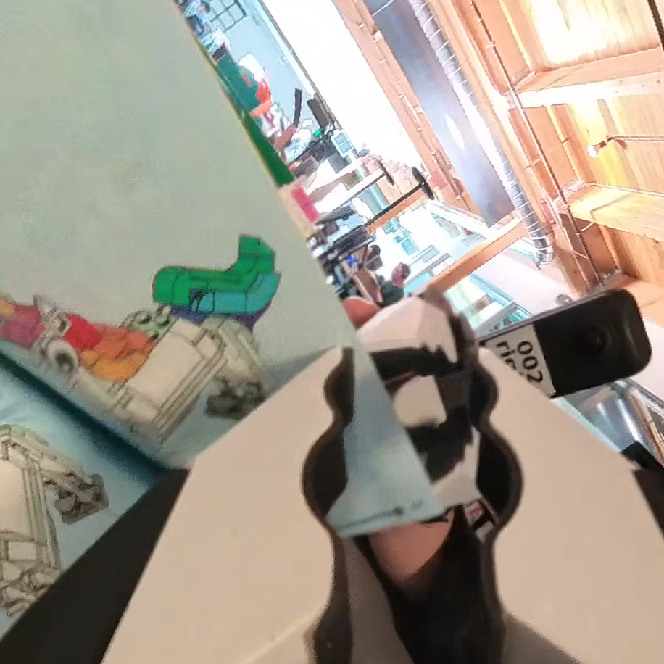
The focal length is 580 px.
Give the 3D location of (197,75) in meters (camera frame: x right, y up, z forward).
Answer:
(-0.025, 0.050, 0.135)

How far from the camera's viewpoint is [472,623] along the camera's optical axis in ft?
1.07

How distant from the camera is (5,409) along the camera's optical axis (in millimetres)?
175

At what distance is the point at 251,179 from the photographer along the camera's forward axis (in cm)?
14.3

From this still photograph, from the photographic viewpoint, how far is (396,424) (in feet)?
0.52

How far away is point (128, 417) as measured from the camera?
17.7cm

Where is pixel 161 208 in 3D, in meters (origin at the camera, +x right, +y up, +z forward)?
(-0.037, 0.026, 0.147)

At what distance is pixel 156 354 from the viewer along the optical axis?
0.17 metres

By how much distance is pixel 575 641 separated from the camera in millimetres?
60

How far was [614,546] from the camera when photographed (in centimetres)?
7.2

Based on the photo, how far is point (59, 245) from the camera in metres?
0.15
